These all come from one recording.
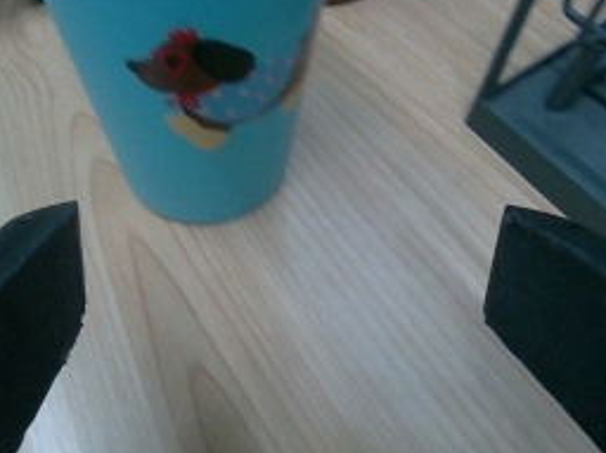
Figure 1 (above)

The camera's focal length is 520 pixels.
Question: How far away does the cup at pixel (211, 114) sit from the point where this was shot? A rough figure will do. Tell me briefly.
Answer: Approximately 13 cm.

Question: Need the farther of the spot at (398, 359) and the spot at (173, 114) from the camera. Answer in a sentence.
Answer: The spot at (398, 359) is the more distant one.

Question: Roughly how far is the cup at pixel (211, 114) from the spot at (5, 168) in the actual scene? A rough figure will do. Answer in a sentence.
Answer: That's roughly 10 cm.

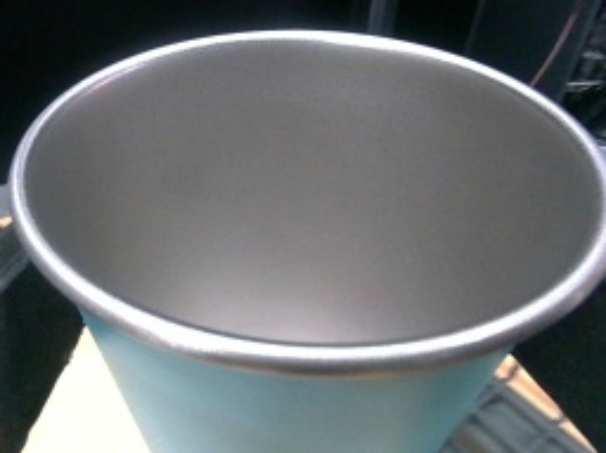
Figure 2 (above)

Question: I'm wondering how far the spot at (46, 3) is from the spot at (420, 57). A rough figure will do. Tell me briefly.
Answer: Just about 109 cm.

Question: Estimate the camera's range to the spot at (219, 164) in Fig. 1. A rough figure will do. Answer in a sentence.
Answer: The camera is 14 cm from the spot at (219, 164) in Fig. 1.

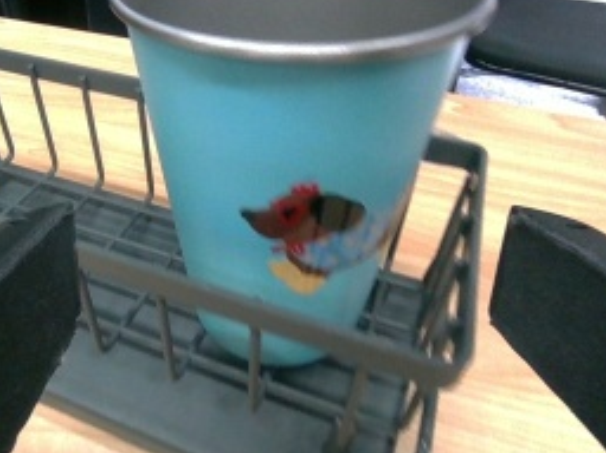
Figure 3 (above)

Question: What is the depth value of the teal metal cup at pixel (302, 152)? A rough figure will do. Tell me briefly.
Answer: Roughly 11 cm from the viewpoint.

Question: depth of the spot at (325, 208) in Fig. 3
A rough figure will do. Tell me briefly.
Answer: Roughly 12 cm from the viewpoint.

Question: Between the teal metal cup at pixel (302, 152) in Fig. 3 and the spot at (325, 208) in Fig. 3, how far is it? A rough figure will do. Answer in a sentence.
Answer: That's roughly 2 cm.

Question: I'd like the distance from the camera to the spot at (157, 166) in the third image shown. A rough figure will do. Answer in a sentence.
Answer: That's 32 cm.

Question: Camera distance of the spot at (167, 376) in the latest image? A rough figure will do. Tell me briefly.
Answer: About 19 cm.

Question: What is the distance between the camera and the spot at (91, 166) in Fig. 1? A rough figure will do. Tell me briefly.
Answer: Somewhere near 18 cm.

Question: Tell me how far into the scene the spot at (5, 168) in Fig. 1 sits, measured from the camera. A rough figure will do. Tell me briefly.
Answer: Estimated at 18 cm.

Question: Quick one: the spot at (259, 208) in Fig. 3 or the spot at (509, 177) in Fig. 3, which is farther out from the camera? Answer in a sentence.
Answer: It's the spot at (509, 177) in Fig. 3.

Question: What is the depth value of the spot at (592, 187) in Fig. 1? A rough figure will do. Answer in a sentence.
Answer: I'd say 17 cm.

